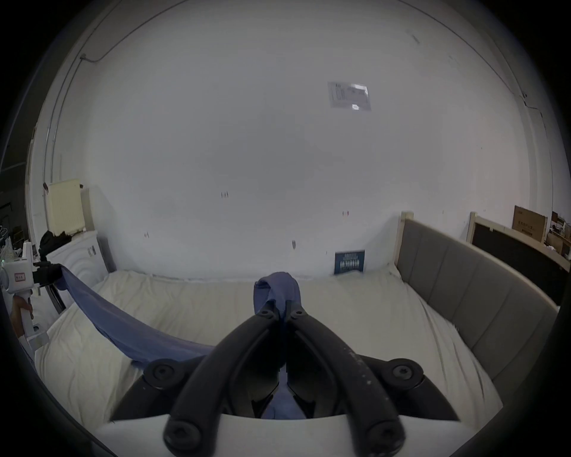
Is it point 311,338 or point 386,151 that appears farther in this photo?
point 386,151

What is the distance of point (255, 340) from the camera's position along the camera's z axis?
0.065 metres

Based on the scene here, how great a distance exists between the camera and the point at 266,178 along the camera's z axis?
792mm

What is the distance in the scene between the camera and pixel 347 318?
0.548m

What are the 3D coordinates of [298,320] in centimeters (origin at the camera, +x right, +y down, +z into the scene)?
(0.7, 4.9, 8.1)

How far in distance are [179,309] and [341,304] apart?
0.713 meters

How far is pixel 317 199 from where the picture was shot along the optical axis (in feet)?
2.676

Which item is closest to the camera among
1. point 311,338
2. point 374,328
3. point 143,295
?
point 311,338

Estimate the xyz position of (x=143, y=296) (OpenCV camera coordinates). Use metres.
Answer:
(-0.765, 0.365, 0.646)

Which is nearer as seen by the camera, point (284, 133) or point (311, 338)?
point (311, 338)

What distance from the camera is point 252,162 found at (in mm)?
773

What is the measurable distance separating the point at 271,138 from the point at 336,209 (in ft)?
1.566

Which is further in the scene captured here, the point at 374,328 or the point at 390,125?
the point at 390,125

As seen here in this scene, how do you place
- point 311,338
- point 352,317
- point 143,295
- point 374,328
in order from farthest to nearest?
point 143,295 > point 352,317 > point 374,328 > point 311,338

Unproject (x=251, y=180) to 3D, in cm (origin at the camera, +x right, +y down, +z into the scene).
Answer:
(-17.0, -23.8, 79.5)

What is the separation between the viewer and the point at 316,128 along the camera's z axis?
2.362 feet

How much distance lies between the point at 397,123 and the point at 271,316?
107.5cm

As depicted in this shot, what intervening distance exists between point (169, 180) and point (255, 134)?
0.553 metres

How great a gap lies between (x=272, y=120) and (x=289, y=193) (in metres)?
0.377

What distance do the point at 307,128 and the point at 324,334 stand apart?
0.850 m

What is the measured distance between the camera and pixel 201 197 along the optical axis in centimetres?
82.0

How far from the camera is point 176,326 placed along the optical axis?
0.504m

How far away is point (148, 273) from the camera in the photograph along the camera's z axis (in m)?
0.969
